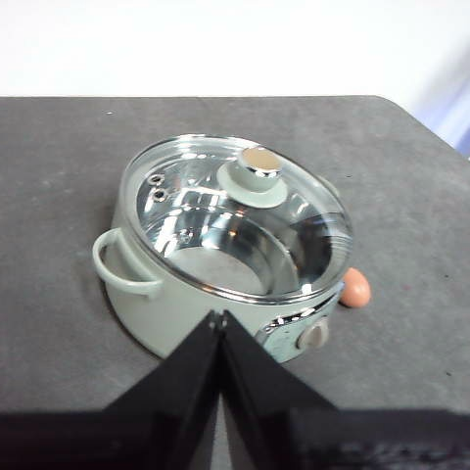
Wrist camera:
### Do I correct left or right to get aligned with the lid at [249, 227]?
Pretty sure it's right.

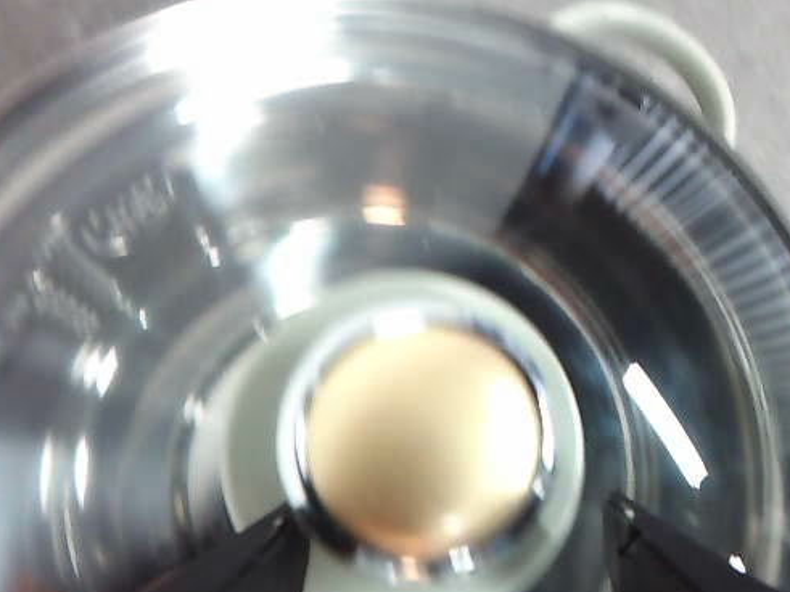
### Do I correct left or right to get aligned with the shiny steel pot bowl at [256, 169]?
Pretty sure it's left.

